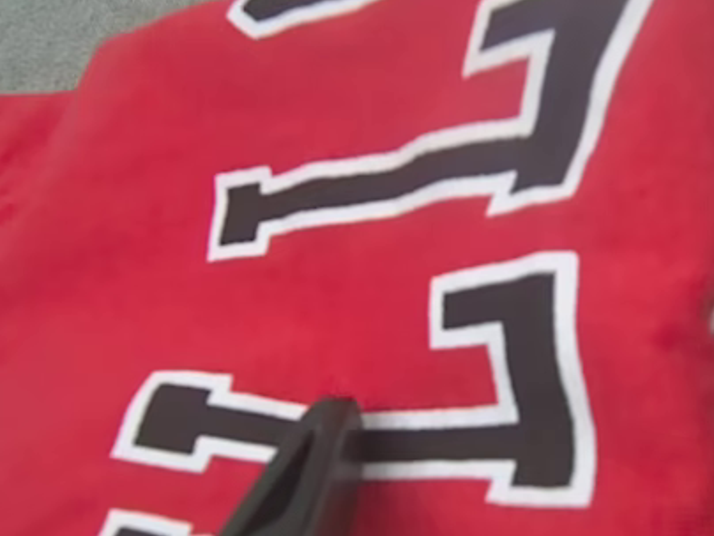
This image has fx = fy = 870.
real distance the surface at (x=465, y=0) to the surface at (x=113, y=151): 61 millimetres
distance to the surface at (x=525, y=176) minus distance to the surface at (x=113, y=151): -47 millimetres
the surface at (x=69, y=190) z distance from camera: 141 millimetres
